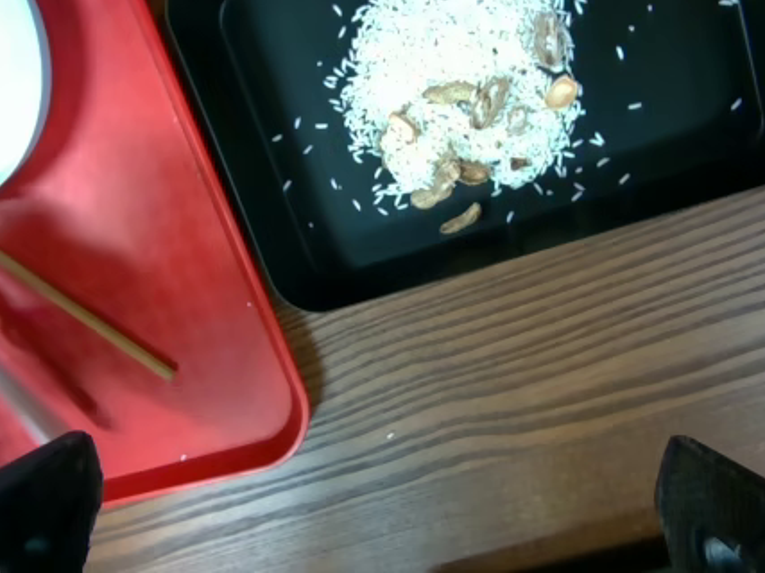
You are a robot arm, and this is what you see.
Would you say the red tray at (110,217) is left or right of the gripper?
left

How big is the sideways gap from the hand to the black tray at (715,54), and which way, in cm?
16.2 cm to the right

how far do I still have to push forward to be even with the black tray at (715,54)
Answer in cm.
22.3 cm

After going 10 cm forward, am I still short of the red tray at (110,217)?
yes

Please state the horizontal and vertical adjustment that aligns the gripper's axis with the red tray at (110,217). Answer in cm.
16.6 cm to the left, then 5.9 cm down

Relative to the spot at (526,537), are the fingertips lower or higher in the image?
higher

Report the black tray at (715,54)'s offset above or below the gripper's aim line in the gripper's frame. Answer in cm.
4.1 cm up

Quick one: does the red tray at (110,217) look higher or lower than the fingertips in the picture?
higher

